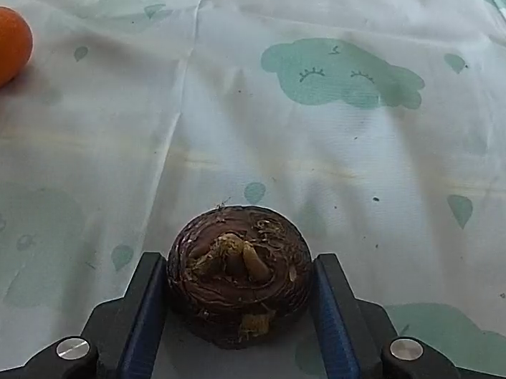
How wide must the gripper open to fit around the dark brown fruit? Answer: About 37 mm.
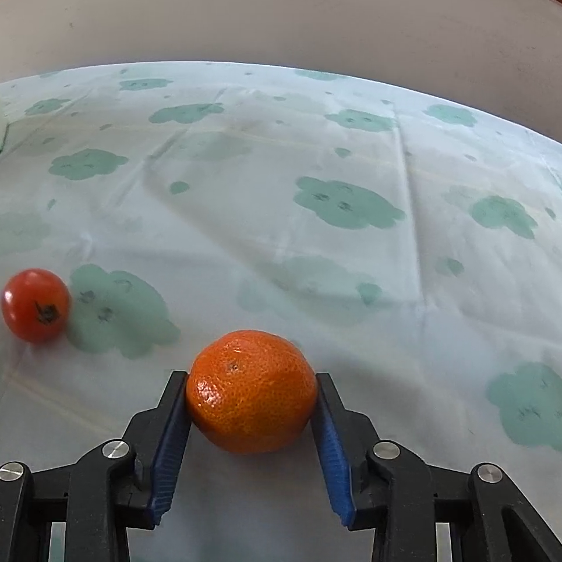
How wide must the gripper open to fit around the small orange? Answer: About 38 mm.
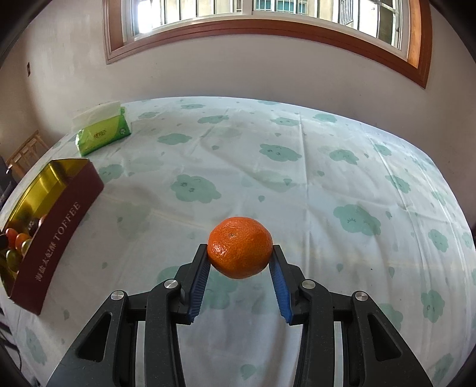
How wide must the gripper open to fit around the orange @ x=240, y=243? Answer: About 37 mm.
